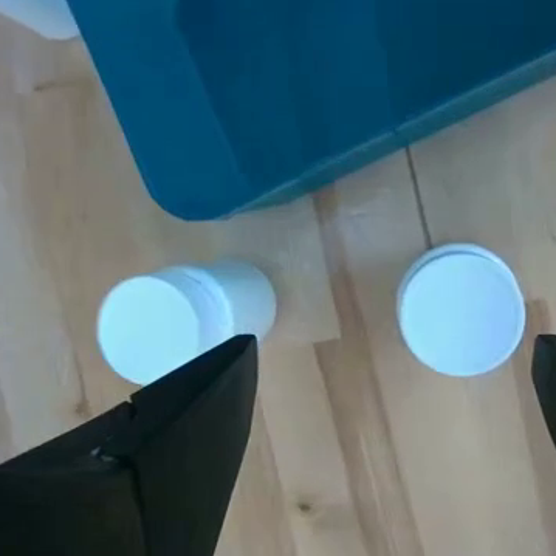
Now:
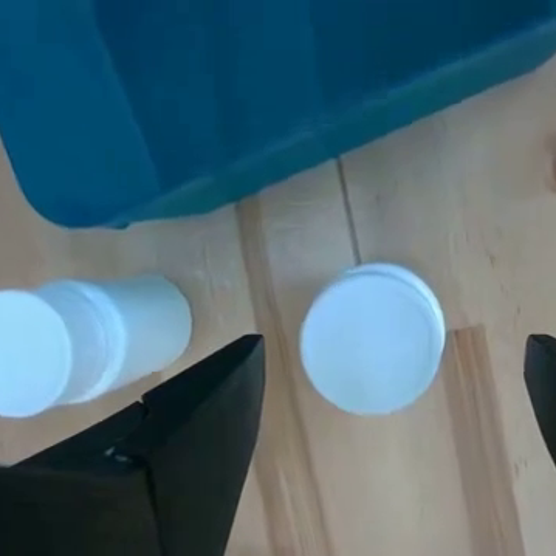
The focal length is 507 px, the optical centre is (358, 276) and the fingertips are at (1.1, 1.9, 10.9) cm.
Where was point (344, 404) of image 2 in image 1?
[439, 368]
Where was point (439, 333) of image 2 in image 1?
[520, 306]
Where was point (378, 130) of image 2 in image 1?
[444, 123]
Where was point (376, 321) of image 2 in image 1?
[468, 294]
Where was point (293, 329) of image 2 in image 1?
[380, 304]
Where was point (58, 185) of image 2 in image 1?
[176, 185]
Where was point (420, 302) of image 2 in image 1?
[506, 278]
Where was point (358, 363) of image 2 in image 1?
[453, 331]
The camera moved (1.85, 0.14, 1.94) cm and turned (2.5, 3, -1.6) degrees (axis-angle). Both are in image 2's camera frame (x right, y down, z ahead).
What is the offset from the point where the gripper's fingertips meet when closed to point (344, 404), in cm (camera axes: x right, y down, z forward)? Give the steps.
Same point in image 1: (439, 368)
Lens distortion: small
Corrected for the turn = (439, 368) rotated by (-2.5, -3, 1.6) degrees = (410, 392)
Parallax in x = 410 - 344 = 66 px
Pixels from centre = 410 - 358 = 52 px
Depth = (focal length * move right - pixels from centre * move ahead) / parallax = (507 * 1.85 - 52 * 1.94) / 66 = (937.95 - 100.88) / 66 = 837.07 / 66 = 12.7 cm
Right of the camera = (x - centre x) * depth / focal length = (344 - 358) * 12.7 / 507 = -0.4 cm
Down from the camera = (y - centre y) * depth / focal length = (404 - 276) * 12.7 / 507 = 3.2 cm
Offset = (right, down, depth) - fingertips = (-0.4, 3.2, 12.7) - (1.1, 1.9, 10.9) = (-1.5, 1.3, 1.8) cm
Between the fingers? no
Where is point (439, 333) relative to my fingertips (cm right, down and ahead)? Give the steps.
Same point in image 1: (520, 306)
Lens distortion: small
Corrected for the turn = (520, 306) rotated by (-2.5, -3, 1.6) degrees = (491, 332)
Parallax in x = 491 - 439 = 52 px
Pixels from centre = 491 - 358 = 133 px
Depth = (focal length * move right - pixels from centre * move ahead) / parallax = (507 * 1.85 - 133 * 1.94) / 52 = (937.95 - 258.02) / 52 = 679.93 / 52 = 13.1 cm
Right of the camera = (x - centre x) * depth / focal length = (439 - 358) * 13.1 / 507 = 2.1 cm
Down from the camera = (y - centre y) * depth / focal length = (333 - 276) * 13.1 / 507 = 1.5 cm
Offset = (right, down, depth) - fingertips = (2.1, 1.5, 13.1) - (1.1, 1.9, 10.9) = (1.0, -0.4, 2.2) cm
Between the fingers? no
